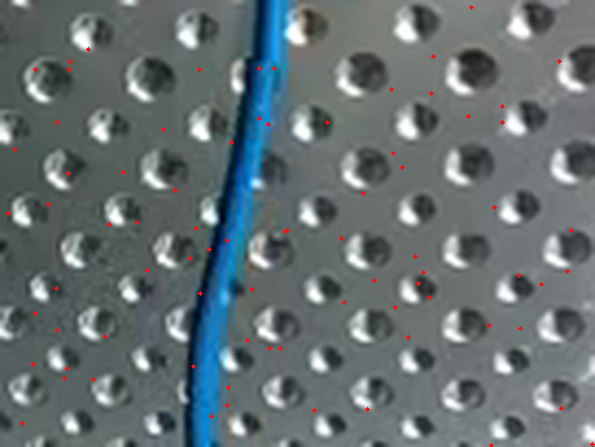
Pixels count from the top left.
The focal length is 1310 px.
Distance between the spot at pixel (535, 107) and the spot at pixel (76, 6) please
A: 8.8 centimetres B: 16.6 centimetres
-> A: 8.8 centimetres
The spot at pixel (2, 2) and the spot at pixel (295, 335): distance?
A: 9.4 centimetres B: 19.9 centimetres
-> A: 9.4 centimetres
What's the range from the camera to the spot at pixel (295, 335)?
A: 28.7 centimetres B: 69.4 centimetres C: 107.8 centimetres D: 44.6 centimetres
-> A: 28.7 centimetres
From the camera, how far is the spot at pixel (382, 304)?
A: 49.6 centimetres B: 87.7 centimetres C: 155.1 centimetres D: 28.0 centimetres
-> D: 28.0 centimetres
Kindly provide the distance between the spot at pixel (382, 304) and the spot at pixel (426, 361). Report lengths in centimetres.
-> 2.0 centimetres
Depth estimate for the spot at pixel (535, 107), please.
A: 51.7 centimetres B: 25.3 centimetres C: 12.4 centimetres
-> B: 25.3 centimetres
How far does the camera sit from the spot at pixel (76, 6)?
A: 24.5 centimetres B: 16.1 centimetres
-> A: 24.5 centimetres
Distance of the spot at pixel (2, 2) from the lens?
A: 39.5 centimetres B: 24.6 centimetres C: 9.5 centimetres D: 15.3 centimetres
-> B: 24.6 centimetres
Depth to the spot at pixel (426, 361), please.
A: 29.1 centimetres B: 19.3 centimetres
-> A: 29.1 centimetres
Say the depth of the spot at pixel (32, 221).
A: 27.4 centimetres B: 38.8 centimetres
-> A: 27.4 centimetres
